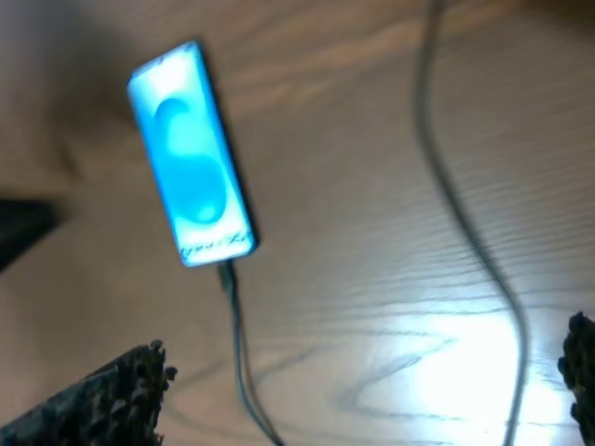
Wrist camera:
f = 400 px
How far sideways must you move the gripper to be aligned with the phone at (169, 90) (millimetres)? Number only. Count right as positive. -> -132
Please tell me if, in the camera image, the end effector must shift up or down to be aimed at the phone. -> up
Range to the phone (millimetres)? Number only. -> 296
